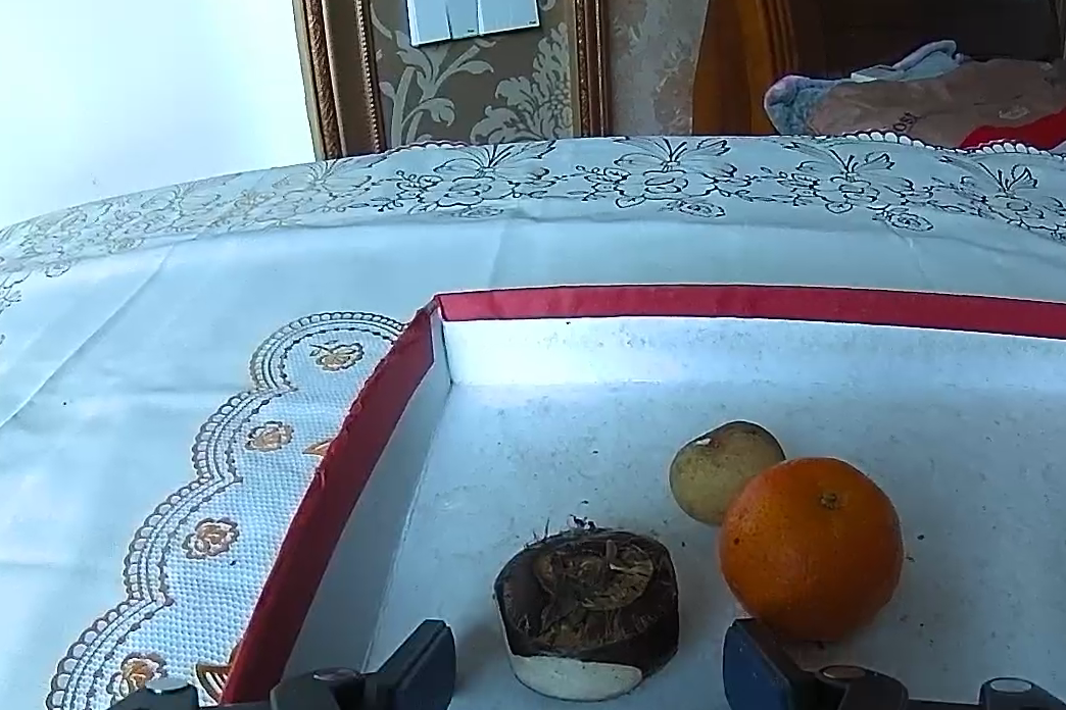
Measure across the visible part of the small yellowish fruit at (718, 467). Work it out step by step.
Real size: about 3.0 cm
Edges: (679, 507), (760, 426)
Size in pixels = sqrt((760 - 679)^2 + (507 - 426)^2) = 115 px
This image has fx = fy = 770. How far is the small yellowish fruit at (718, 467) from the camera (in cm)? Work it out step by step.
Distance from the camera = focal length * real size / size in pixels = 770 * 3.0 / 115 = 20.1 cm
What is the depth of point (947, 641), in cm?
17.0
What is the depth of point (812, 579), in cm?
15.6
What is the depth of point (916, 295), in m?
0.245
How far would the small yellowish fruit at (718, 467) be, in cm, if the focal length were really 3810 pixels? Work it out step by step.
Distance from the camera = focal length * real size / size in pixels = 3810 * 3.0 / 115 = 99.4 cm
